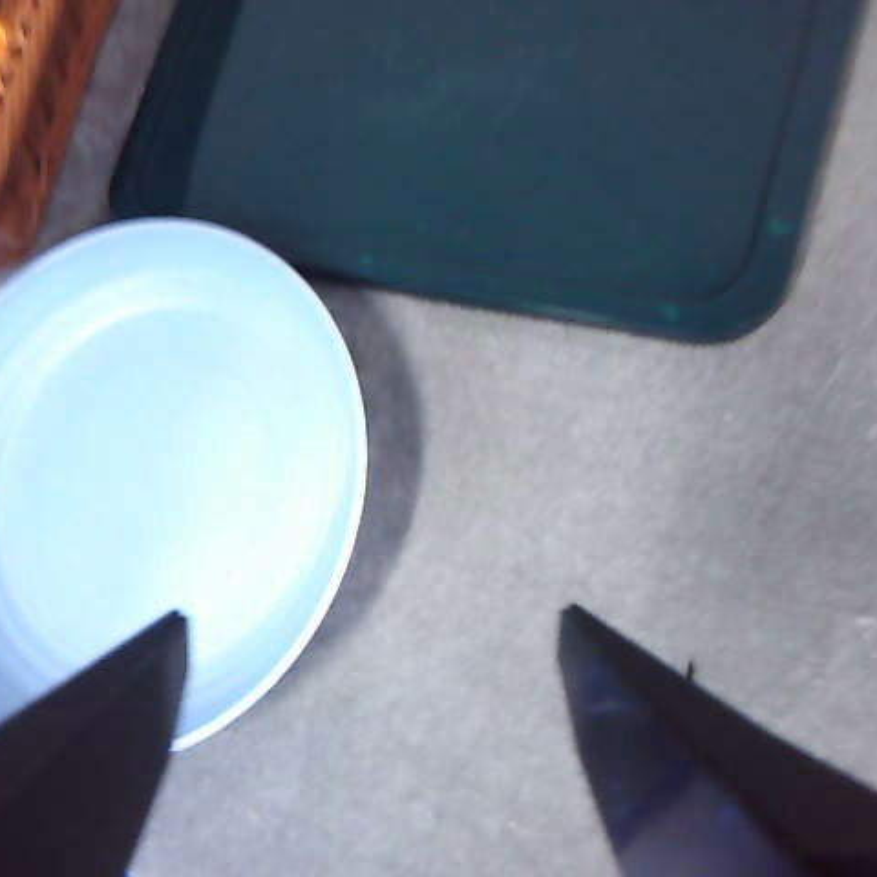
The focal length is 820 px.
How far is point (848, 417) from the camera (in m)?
0.243
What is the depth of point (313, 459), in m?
0.298
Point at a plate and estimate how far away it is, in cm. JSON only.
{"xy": [130, 466], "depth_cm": 32.5}
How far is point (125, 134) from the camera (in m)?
0.367
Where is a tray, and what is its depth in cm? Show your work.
Location: (507, 148)
Endpoints: (116, 171), (821, 171)
Apparent size = 821 − 116 = 705 px
Physical size ≈ 27.0 cm
Depth = focal length × physical size / apparent size = 820 × 27.0 / 705 = 31.4 cm
